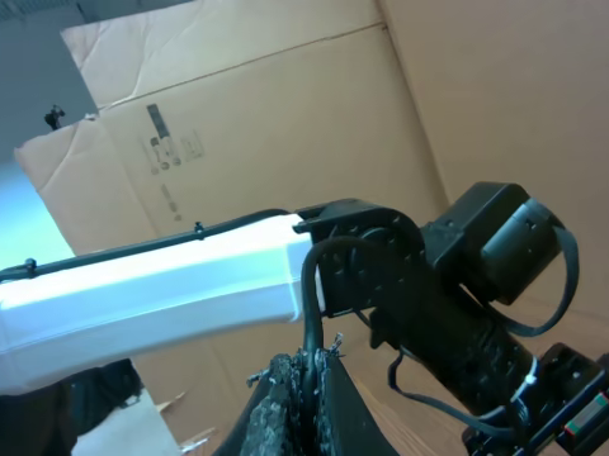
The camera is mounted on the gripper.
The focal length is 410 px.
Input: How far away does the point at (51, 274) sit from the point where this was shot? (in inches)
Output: ~9.6 in
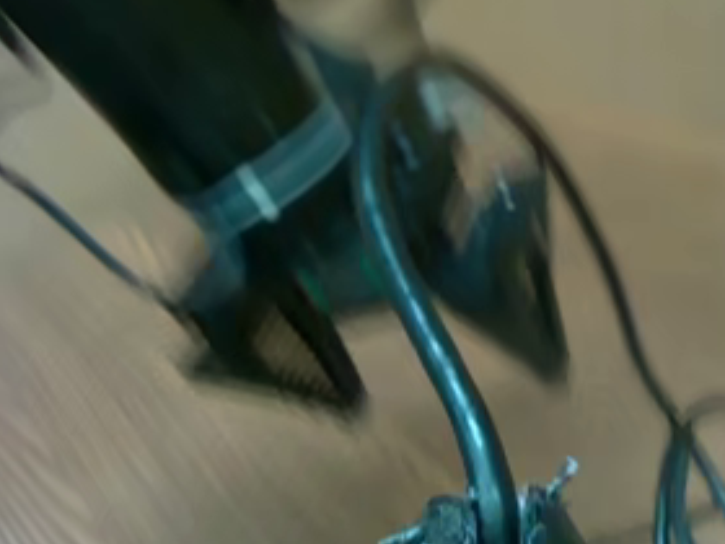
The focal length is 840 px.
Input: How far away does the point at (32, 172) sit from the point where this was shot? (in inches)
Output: ~33.9 in
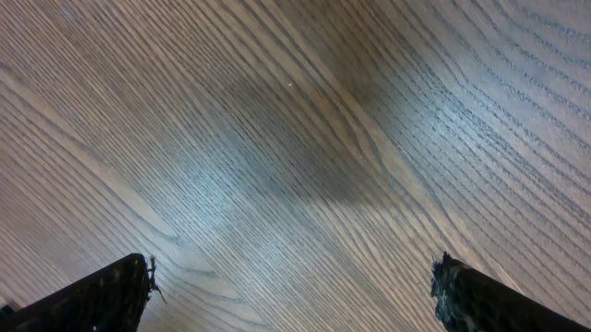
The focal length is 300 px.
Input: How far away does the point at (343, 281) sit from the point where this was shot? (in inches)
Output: ~8.4 in
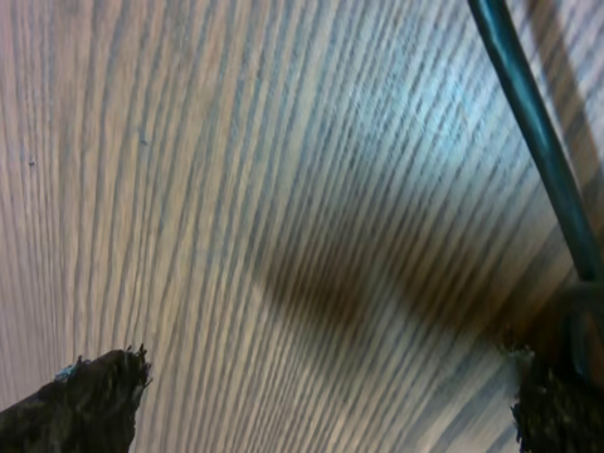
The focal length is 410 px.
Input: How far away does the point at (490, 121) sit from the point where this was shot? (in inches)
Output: ~3.3 in
